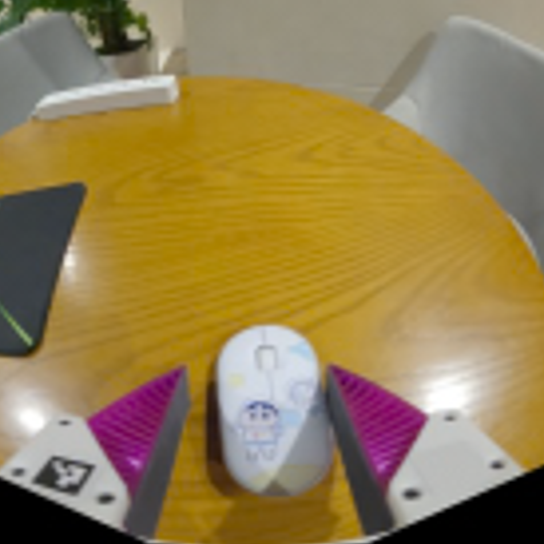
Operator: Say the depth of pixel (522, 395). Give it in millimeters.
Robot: 193 mm
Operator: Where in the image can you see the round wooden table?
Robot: (252, 196)
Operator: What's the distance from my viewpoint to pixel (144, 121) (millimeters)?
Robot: 403 mm
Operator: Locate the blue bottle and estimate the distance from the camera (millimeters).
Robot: no blue bottle in this image
